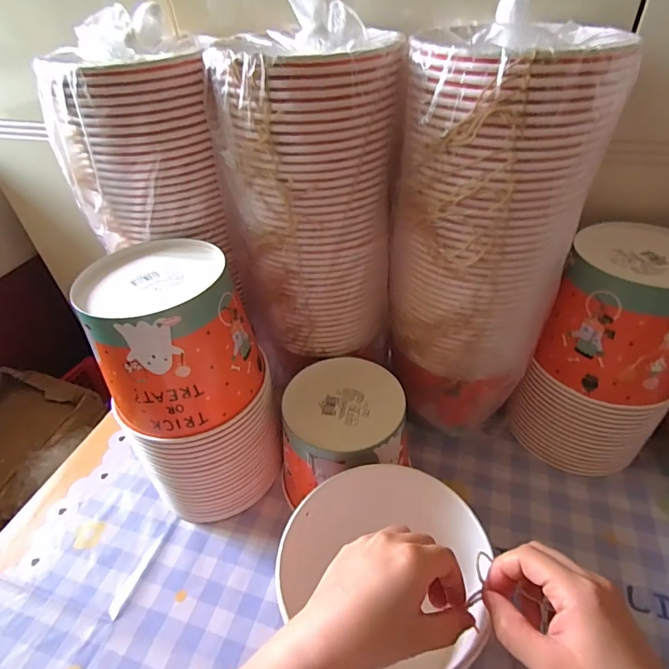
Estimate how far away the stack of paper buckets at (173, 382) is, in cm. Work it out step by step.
Endpoints: (133, 245), (241, 512)
Actual size ≈ 31.7 cm
Size in the image = sqrt((241 - 133)^2 + (512 - 245)^2) = 288 px
Focal length ≈ 430 px
Distance from the camera = focal length * actual size / size in the image = 430 * 31.7 / 288 = 47.3 cm
